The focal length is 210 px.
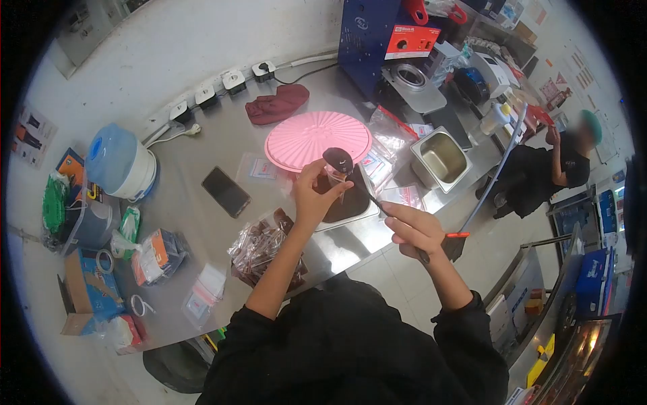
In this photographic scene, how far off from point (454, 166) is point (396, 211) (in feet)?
1.62

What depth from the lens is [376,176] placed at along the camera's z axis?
0.54m

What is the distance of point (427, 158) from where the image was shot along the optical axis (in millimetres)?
599

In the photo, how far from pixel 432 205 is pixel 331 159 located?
1.505ft

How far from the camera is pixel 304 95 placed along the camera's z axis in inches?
24.64

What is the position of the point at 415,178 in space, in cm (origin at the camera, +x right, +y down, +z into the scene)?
(29.3, -9.4, 61.3)

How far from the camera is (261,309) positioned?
315mm

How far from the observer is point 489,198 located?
1488 mm

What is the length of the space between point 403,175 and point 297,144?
36.3 cm

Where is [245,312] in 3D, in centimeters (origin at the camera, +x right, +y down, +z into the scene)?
(-13.8, 18.3, 31.2)

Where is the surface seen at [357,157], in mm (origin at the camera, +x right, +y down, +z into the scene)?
(79, -121, 479)

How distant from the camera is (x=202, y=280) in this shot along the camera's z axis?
1.599 ft

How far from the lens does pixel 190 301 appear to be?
0.48m

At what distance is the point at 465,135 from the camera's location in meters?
0.62

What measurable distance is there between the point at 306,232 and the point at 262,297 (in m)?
0.14

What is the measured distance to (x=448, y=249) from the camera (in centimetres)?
128.6
